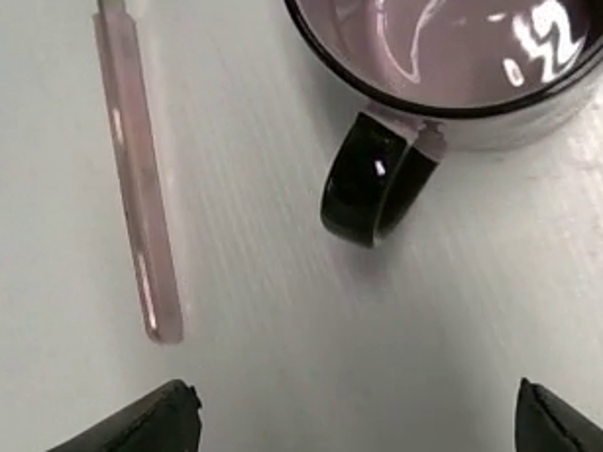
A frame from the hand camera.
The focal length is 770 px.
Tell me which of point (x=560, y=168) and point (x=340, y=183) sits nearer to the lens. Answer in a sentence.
Point (x=560, y=168) and point (x=340, y=183) differ in depth, and the closer of them is point (x=340, y=183).
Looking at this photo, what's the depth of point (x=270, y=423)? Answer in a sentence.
The distance between the camera and point (x=270, y=423) comes out to 10.7 inches.
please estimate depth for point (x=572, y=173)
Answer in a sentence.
Looking through the camera, point (x=572, y=173) is about 9.7 inches away.
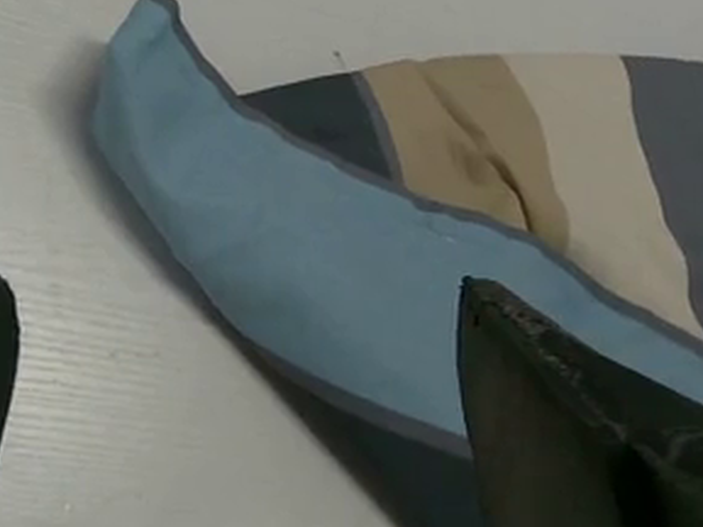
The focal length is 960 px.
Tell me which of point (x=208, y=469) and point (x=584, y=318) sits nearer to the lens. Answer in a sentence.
Point (x=208, y=469) and point (x=584, y=318) differ in depth, and the closer of them is point (x=208, y=469).
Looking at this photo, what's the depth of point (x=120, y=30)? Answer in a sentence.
The distance between the camera and point (x=120, y=30) comes out to 14.0 inches.
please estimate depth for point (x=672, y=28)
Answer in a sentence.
Looking through the camera, point (x=672, y=28) is about 26.1 inches away.
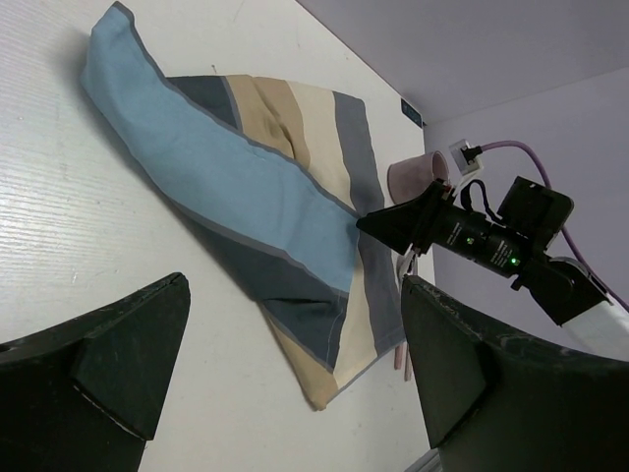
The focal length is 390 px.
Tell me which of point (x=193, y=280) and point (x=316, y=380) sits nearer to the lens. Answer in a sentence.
Point (x=193, y=280) and point (x=316, y=380) differ in depth, and the closer of them is point (x=193, y=280).
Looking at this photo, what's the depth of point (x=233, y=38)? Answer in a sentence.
The distance between the camera and point (x=233, y=38) comes out to 16.9 inches.
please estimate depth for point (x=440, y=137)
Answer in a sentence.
Looking through the camera, point (x=440, y=137) is about 35.6 inches away.
